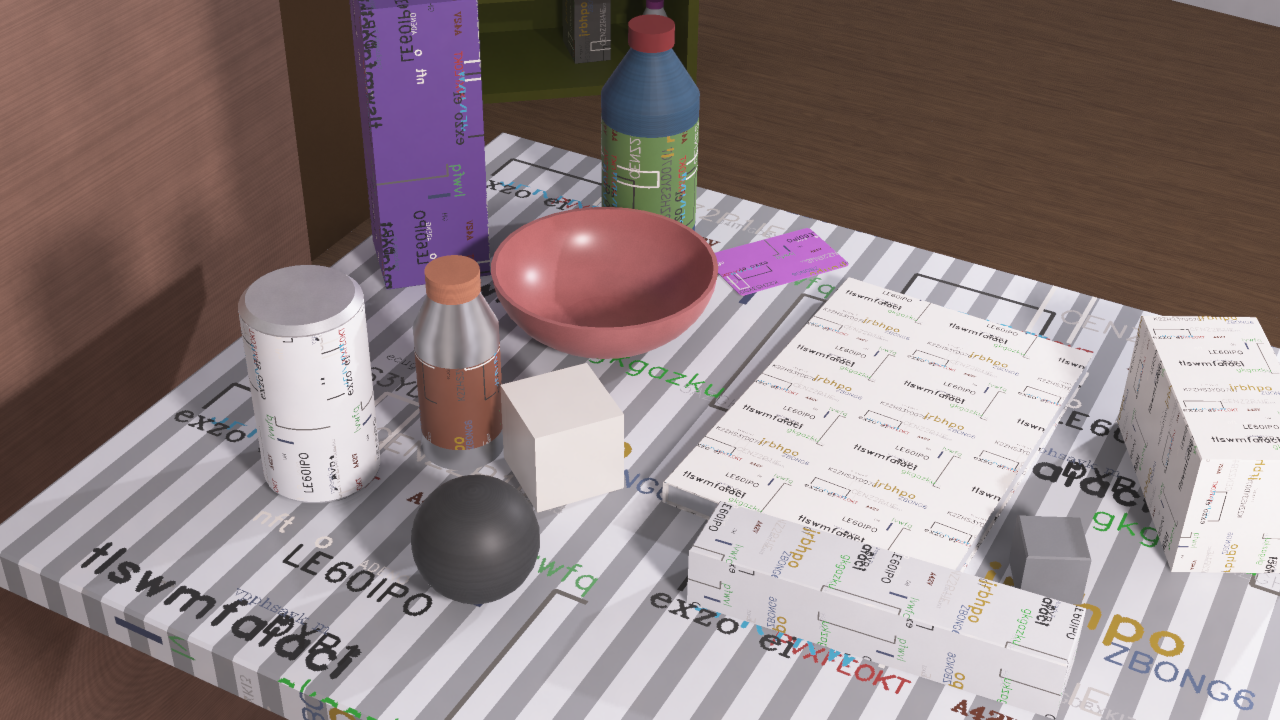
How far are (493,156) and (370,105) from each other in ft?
0.774

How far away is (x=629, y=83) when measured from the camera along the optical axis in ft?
3.559

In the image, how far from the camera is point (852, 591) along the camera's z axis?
0.834 m

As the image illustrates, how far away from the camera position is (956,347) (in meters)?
1.044

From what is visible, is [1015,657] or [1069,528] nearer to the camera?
[1015,657]

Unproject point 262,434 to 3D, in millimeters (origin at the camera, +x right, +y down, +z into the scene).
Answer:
(-208, 41, 923)

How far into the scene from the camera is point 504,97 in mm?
2804

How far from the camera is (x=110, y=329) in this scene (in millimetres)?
1288

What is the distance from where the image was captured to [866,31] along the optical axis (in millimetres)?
3048

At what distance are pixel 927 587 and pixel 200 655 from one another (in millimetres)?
371

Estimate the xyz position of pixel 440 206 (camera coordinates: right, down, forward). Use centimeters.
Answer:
(-13.0, -10.0, 109.0)

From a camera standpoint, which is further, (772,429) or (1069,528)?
(772,429)

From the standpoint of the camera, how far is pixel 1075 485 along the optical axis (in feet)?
3.154

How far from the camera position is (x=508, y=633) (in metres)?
0.861

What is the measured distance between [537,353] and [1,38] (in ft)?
1.366

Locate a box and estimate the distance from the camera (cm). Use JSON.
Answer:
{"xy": [1207, 440], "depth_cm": 87.0}

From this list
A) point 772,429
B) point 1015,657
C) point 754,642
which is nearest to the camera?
point 1015,657

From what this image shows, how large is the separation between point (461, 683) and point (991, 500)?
1.014ft
